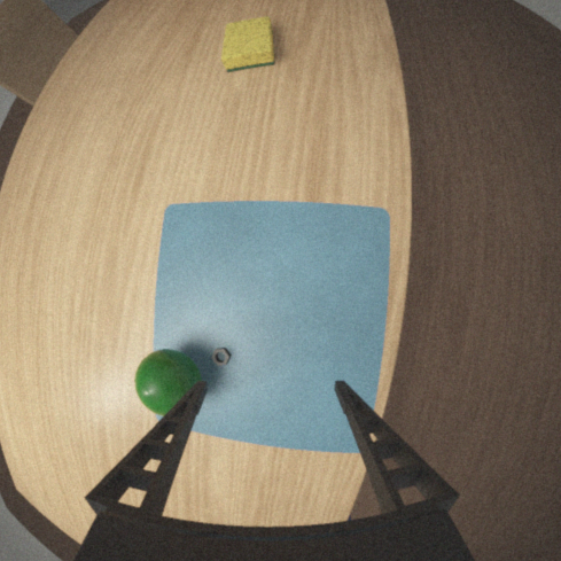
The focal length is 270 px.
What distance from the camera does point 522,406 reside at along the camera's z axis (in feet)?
3.10

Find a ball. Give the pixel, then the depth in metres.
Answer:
(164, 379), 0.198 metres

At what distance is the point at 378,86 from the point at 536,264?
1509 mm

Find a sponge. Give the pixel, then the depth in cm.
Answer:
(248,45), 25.1 cm

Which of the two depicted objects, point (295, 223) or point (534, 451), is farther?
point (534, 451)

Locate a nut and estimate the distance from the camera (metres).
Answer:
(226, 355), 0.246 metres

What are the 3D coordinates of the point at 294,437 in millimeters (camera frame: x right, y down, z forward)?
(15, 161, 240)

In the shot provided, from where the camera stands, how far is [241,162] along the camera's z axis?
268mm

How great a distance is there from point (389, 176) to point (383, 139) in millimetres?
47

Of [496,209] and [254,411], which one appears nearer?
[254,411]

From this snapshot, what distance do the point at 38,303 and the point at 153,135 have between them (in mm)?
315

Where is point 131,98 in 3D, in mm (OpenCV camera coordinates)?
(-230, -290, 303)

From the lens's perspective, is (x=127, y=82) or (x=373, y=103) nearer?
(x=373, y=103)

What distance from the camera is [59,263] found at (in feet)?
0.97

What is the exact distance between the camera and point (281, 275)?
9.96 inches

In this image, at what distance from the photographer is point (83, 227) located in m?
0.29

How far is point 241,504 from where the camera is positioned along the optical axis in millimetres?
240

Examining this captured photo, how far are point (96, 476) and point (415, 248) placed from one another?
4.330ft

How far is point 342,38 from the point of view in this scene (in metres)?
0.27

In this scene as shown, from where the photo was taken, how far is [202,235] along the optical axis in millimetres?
266
